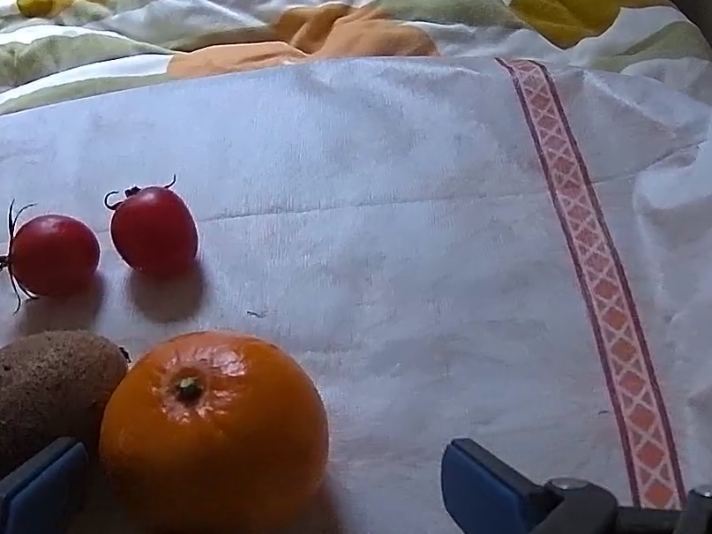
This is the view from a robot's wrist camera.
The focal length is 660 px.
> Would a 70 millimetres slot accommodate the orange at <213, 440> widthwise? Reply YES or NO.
YES
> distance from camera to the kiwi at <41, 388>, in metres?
0.171 metres
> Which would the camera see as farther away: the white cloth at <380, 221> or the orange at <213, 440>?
the white cloth
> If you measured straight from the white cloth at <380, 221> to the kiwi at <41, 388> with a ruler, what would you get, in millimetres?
136 millimetres
